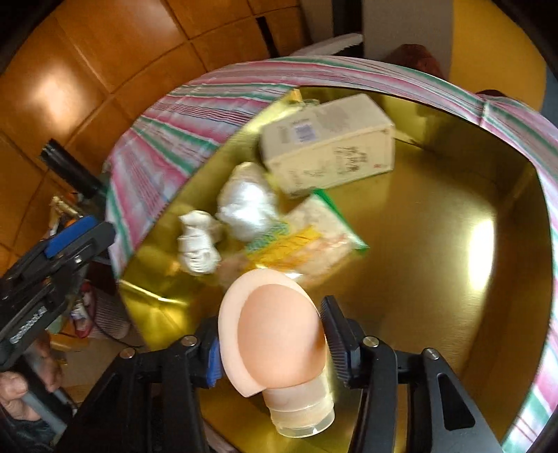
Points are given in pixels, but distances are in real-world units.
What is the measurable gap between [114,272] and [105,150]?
2.207 ft

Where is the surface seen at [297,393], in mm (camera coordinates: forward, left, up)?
(81, -9, -69)

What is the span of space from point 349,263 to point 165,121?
53.0 centimetres

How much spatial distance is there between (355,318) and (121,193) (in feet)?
1.324

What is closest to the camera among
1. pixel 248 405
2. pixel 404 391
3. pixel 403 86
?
pixel 404 391

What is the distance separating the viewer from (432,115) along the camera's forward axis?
0.131m

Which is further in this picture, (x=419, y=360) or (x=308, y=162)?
(x=308, y=162)

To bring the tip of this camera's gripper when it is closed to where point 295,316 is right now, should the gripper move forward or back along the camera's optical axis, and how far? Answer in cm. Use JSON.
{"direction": "back", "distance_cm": 3.3}

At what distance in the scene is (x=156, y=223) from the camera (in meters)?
0.144

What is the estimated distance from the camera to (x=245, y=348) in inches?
3.47

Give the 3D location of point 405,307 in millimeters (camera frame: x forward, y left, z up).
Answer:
(117, -83, -42)

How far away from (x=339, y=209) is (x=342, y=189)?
0.020 m

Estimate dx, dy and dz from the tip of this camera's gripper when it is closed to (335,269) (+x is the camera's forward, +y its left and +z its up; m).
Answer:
(0.013, -0.038, 0.019)

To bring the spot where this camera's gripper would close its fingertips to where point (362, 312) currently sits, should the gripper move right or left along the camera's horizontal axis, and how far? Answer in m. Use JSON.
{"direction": "right", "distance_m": 0.053}

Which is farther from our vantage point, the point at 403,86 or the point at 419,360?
the point at 403,86

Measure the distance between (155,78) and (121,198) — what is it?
64.2 centimetres

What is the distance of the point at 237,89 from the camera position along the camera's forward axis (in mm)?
363

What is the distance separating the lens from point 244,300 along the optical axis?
0.102m

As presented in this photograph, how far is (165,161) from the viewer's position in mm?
298

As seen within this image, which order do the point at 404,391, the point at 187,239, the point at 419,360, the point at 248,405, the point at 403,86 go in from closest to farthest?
the point at 419,360 → the point at 404,391 → the point at 248,405 → the point at 187,239 → the point at 403,86

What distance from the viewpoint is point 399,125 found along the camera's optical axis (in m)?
0.165

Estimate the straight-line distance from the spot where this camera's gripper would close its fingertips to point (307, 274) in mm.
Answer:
25

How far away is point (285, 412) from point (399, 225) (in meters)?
0.143

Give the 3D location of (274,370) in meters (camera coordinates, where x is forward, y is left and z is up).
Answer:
(0.084, 0.001, -0.057)

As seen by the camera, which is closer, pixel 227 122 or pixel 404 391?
pixel 404 391

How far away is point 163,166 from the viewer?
11.50 inches

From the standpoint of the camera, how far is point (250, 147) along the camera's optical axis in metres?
0.187
